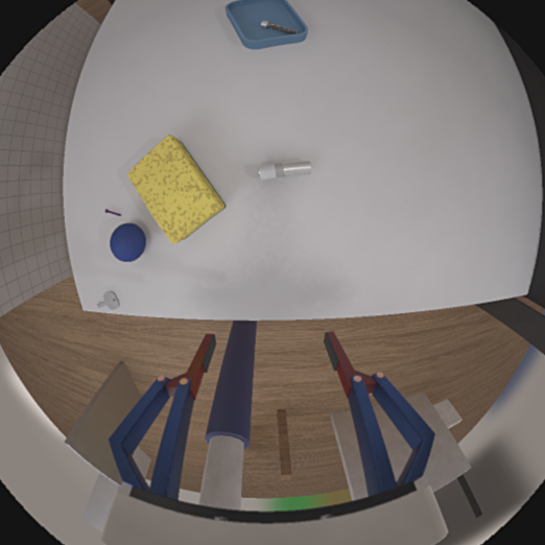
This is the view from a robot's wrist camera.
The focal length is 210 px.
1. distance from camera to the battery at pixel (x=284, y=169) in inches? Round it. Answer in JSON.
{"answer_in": 7}
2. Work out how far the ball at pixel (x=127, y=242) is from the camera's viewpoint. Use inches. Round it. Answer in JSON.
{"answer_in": 7}
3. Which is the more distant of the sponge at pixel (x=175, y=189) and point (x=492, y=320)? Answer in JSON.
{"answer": "point (x=492, y=320)"}
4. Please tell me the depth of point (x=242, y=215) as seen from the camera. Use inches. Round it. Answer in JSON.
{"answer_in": 8}
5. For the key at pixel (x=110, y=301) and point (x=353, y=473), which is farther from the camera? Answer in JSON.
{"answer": "point (x=353, y=473)"}
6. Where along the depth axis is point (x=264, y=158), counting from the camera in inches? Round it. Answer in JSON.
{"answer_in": 7}
